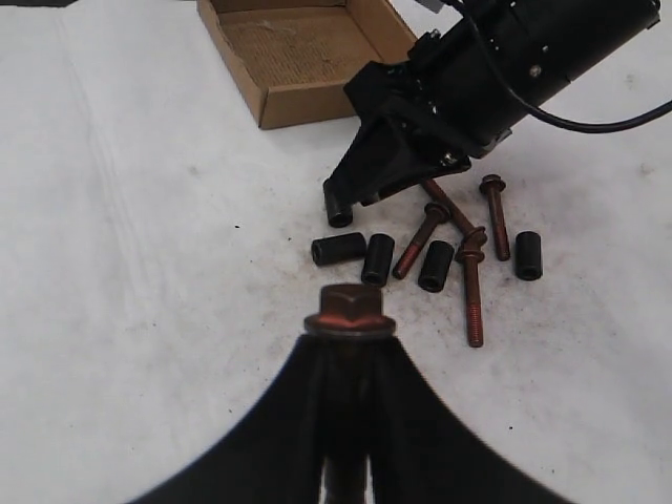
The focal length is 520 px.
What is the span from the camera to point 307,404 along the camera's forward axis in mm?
86

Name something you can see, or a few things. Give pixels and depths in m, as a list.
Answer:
- bench cover [138,264]: 0.310 m
- cardboard box [314,103]: 0.402 m
- sleeves [338,250]: 0.336 m
- bolts [473,282]: 0.354 m

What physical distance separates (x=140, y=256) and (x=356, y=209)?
0.497ft

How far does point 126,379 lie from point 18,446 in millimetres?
53

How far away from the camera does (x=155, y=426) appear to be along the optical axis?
0.855ft

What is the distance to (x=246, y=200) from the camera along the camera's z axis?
359 mm

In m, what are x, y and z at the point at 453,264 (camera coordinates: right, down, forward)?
(0.083, 0.025, 0.370)

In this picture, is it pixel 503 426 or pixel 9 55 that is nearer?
pixel 503 426

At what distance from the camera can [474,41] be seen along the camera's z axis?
0.260 metres

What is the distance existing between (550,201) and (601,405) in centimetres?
17.2

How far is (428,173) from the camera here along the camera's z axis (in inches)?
12.36

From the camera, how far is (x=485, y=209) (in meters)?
0.412

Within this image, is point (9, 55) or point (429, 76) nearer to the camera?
point (429, 76)

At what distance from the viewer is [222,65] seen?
436 mm

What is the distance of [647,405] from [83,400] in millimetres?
338

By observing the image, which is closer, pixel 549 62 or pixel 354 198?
pixel 549 62

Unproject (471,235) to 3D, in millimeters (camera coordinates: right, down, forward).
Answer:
(97, 4, 373)

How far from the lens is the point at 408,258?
1.155ft
